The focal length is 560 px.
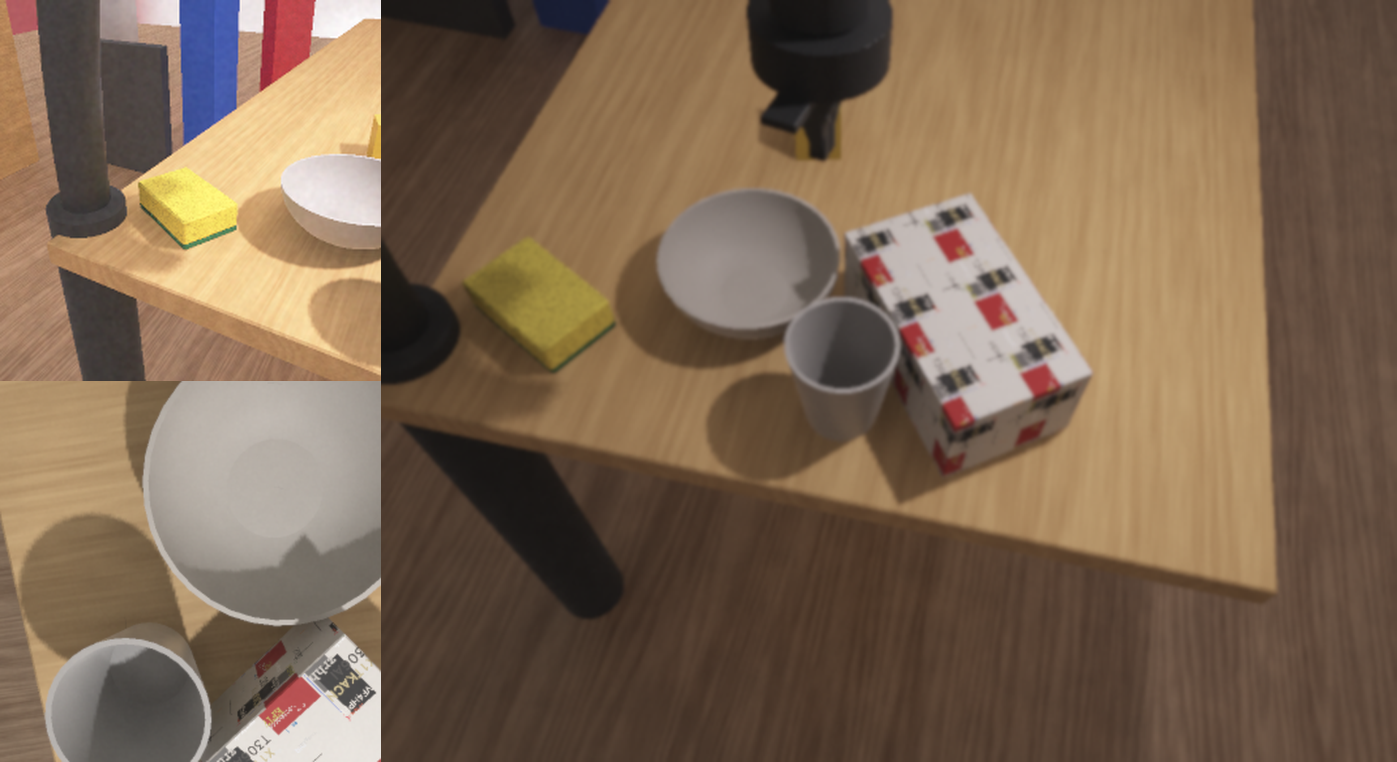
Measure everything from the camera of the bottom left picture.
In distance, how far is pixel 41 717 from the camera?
1.06 meters

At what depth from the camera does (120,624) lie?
367 millimetres

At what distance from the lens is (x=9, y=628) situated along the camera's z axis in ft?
3.42

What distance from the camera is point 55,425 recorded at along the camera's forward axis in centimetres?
35.4

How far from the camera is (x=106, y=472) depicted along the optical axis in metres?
0.36
